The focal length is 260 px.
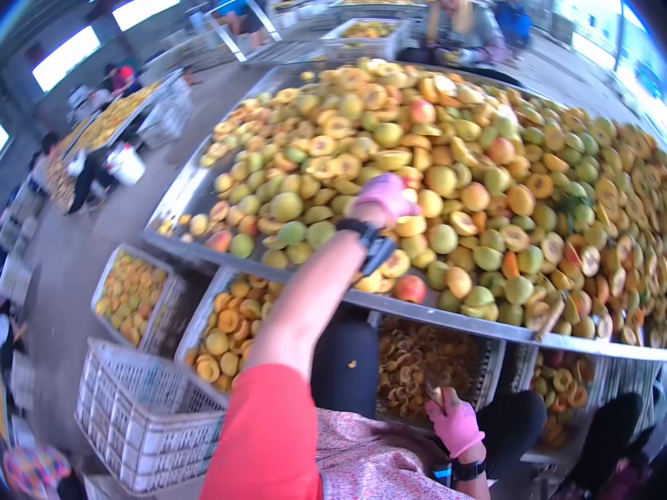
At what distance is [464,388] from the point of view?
585 mm

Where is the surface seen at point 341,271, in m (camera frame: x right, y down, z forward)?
(0.011, 0.028, 0.334)

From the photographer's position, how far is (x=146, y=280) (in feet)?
2.652

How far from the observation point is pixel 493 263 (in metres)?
0.425

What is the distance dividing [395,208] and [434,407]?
0.362 m

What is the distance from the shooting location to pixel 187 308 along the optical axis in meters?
0.859

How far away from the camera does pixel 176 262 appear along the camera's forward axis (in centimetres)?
104.9

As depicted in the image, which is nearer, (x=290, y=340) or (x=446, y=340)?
(x=290, y=340)

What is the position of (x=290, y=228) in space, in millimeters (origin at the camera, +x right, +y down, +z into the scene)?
(-88, -45, 527)

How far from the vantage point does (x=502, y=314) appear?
1.383 ft

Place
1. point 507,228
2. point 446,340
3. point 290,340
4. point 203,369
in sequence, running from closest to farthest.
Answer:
1. point 290,340
2. point 507,228
3. point 203,369
4. point 446,340

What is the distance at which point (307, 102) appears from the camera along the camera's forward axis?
0.640 m

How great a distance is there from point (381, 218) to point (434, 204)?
0.211 m

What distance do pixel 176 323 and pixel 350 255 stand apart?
0.825 metres

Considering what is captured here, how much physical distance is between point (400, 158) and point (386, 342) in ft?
1.640

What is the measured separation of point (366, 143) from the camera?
53.8cm

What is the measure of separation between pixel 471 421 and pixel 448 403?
5.9 cm

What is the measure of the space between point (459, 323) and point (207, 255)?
1.823ft

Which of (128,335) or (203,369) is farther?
(128,335)

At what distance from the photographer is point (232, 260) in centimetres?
53.5

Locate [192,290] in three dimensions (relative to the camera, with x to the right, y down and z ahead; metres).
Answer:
(-0.554, 0.156, 0.895)

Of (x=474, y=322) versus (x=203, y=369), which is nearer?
(x=474, y=322)

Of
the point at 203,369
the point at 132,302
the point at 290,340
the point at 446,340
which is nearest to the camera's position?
the point at 290,340
